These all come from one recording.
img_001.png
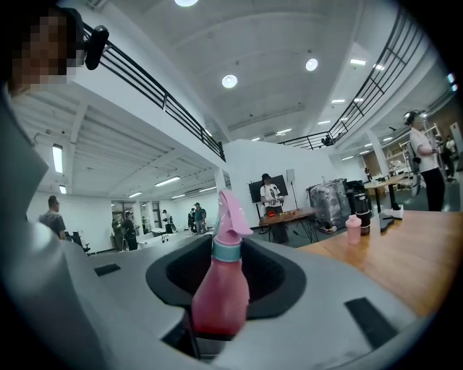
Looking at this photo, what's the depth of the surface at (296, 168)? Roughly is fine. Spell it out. Three hundred fourteen centimetres
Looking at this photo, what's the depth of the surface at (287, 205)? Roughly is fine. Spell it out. Three hundred nine centimetres
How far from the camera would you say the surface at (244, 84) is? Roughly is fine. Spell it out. Three hundred twenty-two centimetres
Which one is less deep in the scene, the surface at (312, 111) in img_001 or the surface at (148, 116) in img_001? The surface at (148, 116) in img_001
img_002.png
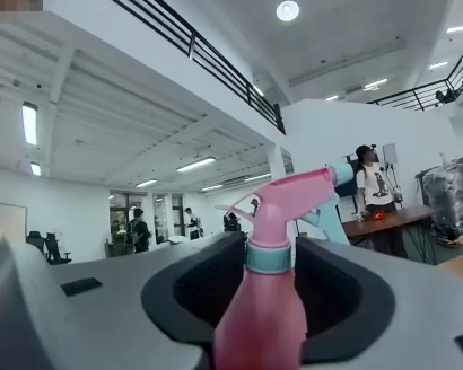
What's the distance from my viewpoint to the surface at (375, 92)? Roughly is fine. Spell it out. Four hundred fifty-three centimetres
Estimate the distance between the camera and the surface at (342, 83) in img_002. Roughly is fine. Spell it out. Four hundred fifty-two centimetres
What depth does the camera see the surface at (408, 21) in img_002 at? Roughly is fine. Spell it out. One hundred fifty-eight centimetres
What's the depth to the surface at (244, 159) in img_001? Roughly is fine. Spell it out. Three hundred eighty-three centimetres
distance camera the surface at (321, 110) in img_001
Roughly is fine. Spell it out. Four hundred thirteen centimetres
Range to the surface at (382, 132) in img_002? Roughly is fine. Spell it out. Two hundred thirty-four centimetres
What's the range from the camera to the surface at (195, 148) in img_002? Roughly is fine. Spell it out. Three hundred twenty-six centimetres
